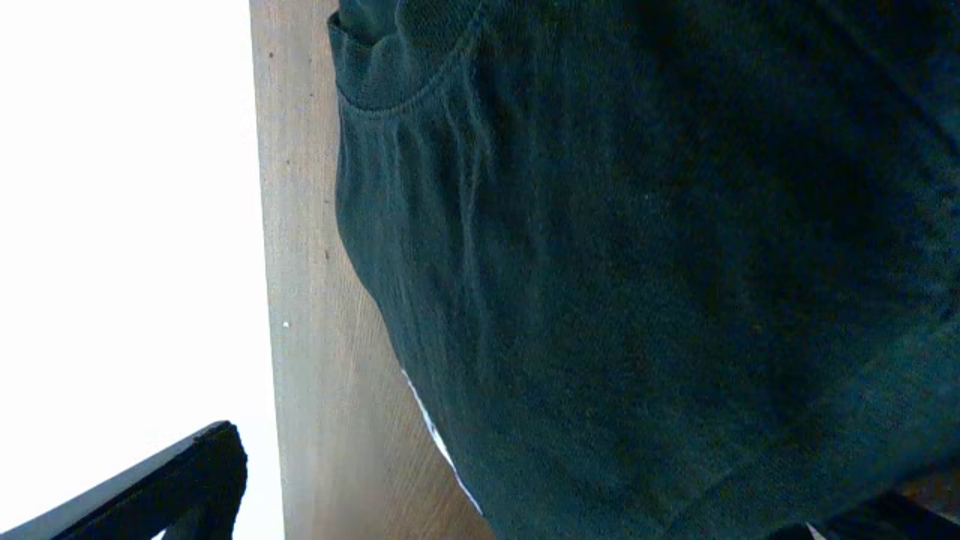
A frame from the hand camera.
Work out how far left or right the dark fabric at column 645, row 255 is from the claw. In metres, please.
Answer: Something like 0.024 m to the right.
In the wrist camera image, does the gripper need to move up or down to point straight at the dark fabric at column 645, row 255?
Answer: Direction: up.
